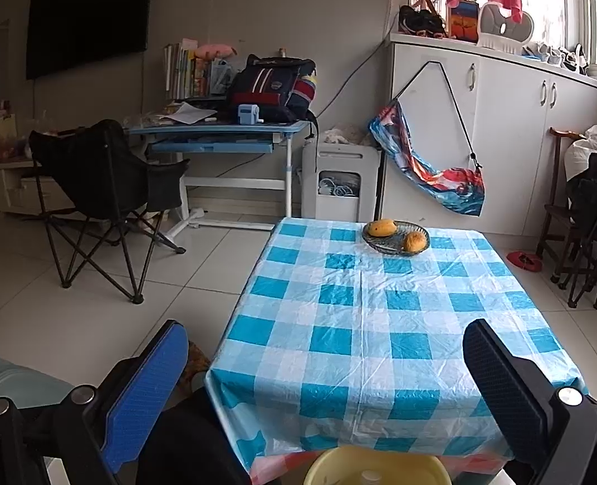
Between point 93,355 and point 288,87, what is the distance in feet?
3.931

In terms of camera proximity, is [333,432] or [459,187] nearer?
[333,432]

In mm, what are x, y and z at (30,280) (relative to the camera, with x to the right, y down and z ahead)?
(-1260, 192, 1243)

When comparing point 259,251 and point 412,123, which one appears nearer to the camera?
point 412,123

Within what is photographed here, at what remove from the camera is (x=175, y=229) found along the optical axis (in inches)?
66.20

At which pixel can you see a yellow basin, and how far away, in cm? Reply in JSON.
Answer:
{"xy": [429, 481], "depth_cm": 41.9}

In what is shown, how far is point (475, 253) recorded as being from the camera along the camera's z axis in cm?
66.3

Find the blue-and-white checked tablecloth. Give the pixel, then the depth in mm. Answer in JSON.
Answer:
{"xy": [371, 311], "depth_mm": 506}

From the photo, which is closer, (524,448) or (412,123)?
(524,448)

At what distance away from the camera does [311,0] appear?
1412 mm

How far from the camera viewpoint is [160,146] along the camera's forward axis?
1.390 m

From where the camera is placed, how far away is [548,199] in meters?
1.403

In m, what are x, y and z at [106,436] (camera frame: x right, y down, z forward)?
(-0.049, 0.049, 0.067)

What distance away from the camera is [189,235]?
1714 mm

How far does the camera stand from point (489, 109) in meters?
1.299

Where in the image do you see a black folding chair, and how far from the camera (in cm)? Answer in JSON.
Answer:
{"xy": [103, 194], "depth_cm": 102.7}

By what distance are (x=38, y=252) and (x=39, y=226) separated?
441 mm

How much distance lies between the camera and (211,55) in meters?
1.520

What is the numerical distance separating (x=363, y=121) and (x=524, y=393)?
67.66 inches

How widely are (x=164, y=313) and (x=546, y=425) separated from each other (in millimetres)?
1232
